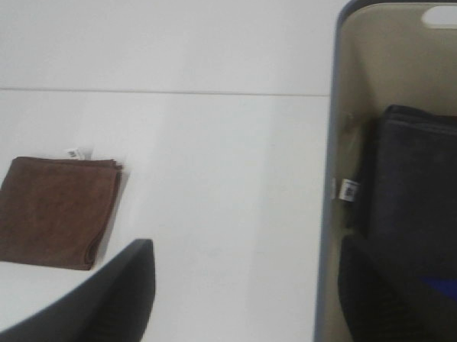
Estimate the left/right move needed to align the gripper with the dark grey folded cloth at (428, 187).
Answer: Looks like 21.1 centimetres to the right.
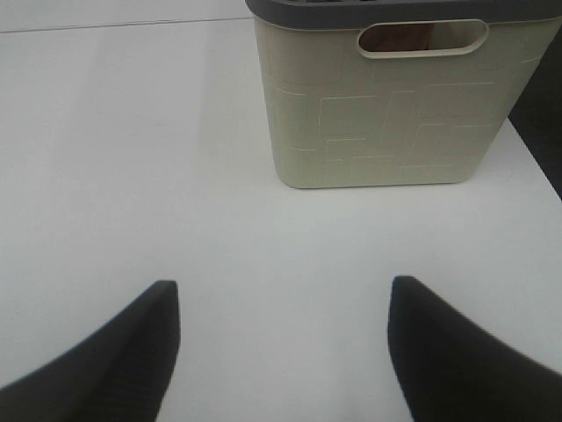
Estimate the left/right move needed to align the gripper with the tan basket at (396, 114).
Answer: Looks like 10.6 centimetres to the right.
